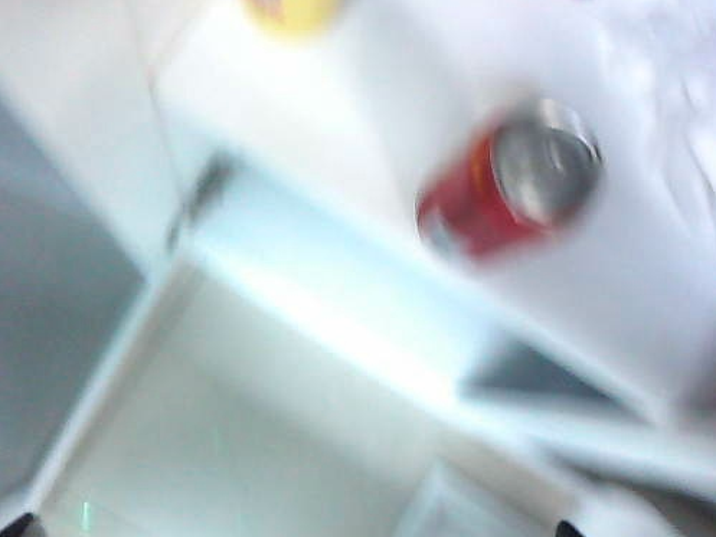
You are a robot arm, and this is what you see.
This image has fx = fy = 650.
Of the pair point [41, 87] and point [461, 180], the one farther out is point [461, 180].
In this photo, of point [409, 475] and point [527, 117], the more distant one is point [409, 475].
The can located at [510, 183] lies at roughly 301 millimetres from the camera.
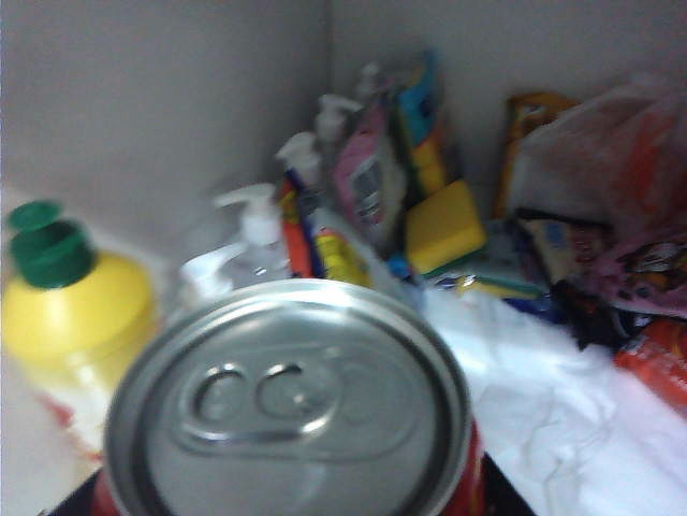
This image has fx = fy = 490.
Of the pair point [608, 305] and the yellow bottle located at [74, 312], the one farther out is point [608, 305].
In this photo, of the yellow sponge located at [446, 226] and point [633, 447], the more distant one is the yellow sponge located at [446, 226].
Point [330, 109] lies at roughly 473 millimetres from the camera.
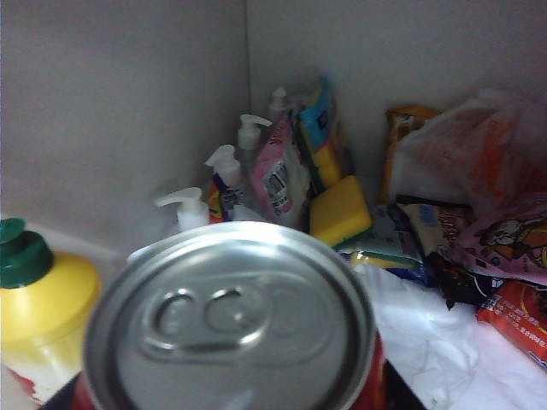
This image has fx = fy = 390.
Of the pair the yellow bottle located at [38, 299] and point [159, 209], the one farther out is point [159, 209].
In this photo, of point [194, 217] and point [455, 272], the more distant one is point [455, 272].
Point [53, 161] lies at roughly 244 millimetres from the camera.
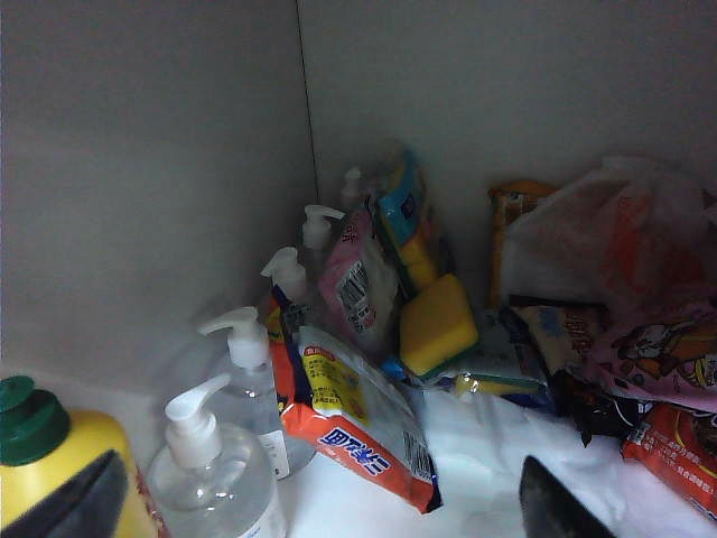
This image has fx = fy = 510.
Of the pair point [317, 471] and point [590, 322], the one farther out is point [590, 322].
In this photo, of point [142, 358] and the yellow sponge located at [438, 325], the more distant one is the yellow sponge located at [438, 325].
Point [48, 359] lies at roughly 248 millimetres from the camera.
